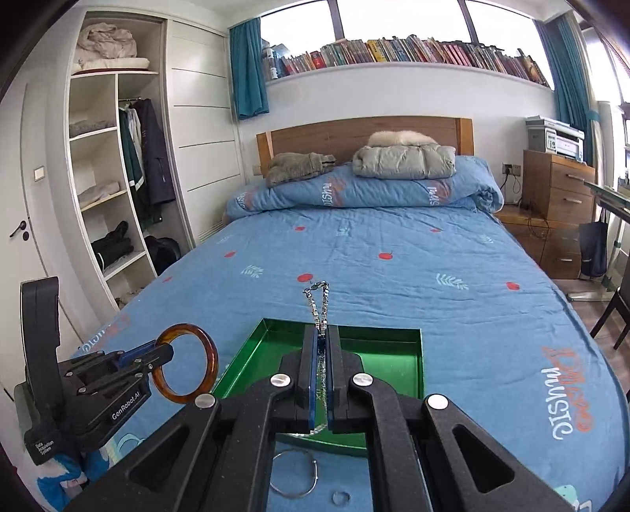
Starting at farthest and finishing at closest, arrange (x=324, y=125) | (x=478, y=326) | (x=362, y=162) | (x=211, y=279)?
(x=324, y=125)
(x=362, y=162)
(x=211, y=279)
(x=478, y=326)

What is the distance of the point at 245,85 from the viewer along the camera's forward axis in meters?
1.43

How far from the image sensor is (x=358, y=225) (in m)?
0.99

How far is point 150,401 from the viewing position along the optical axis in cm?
32.0

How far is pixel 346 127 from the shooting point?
1463mm

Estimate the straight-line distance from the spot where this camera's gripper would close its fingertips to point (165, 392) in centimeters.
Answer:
16.9

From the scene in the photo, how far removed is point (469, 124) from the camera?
117.3cm

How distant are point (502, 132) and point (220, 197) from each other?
214.4 centimetres

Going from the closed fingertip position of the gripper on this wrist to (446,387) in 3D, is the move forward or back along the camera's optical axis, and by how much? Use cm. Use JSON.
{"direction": "forward", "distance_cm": 17.5}

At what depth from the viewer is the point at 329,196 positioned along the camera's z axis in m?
1.22

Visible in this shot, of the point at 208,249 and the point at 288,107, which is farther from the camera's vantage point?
the point at 288,107

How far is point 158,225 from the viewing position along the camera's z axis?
1434 millimetres

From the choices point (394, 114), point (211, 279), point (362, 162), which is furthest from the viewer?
point (394, 114)

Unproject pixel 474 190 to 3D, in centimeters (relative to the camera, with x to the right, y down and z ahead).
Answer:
(78.4, -40.2, 101.1)

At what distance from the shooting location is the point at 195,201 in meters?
1.42

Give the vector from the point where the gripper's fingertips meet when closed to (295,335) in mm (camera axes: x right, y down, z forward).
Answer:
(-49, 93, 327)

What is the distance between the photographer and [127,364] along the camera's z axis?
0.15m

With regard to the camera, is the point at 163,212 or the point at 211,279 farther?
the point at 163,212

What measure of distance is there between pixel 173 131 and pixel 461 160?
1.74 meters

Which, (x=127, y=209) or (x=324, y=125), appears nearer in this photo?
(x=127, y=209)

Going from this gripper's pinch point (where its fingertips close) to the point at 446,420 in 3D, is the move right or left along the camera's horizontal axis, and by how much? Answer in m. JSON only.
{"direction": "right", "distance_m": 0.037}

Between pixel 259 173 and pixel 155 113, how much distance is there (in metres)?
1.01

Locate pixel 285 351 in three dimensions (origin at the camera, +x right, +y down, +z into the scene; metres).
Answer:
(-0.064, 0.151, 0.421)

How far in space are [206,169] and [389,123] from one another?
1292mm

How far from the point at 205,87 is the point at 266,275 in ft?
5.35

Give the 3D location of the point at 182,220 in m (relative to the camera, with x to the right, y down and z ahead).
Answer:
(-0.897, -0.316, 1.376)

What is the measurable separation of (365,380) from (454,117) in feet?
5.79
